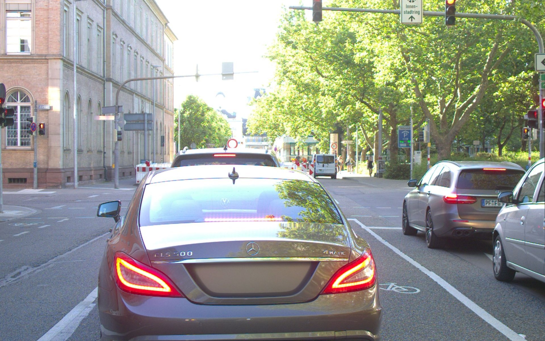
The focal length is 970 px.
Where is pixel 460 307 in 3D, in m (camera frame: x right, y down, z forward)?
(1.94, 1.43, 9.95)

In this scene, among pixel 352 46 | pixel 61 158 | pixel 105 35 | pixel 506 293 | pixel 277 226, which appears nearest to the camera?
pixel 277 226

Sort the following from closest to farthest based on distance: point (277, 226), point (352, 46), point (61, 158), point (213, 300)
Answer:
point (213, 300)
point (277, 226)
point (61, 158)
point (352, 46)

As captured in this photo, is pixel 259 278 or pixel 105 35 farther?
pixel 105 35

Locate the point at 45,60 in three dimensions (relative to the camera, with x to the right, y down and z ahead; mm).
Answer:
(-10252, -4805, 44279)

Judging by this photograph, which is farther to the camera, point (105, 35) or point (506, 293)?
point (105, 35)

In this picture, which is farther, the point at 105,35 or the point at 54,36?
the point at 105,35

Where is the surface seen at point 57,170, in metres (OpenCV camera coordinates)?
(-9.71, 0.15, 44.27)

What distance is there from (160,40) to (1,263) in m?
65.8

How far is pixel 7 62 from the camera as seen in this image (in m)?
44.3

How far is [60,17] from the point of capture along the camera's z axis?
4423 cm

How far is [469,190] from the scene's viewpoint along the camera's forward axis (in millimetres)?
15465

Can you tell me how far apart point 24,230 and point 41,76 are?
2491 centimetres

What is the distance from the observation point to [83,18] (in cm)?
4454

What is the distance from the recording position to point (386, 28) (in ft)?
161

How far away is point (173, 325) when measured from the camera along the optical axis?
557 centimetres

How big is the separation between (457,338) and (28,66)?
127 feet

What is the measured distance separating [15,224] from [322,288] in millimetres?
17991

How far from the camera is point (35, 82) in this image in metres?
44.3

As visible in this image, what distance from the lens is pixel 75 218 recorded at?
2391 centimetres

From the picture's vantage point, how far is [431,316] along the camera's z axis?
9313 mm

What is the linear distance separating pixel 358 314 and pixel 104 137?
4919 centimetres

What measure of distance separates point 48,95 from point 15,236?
1035 inches
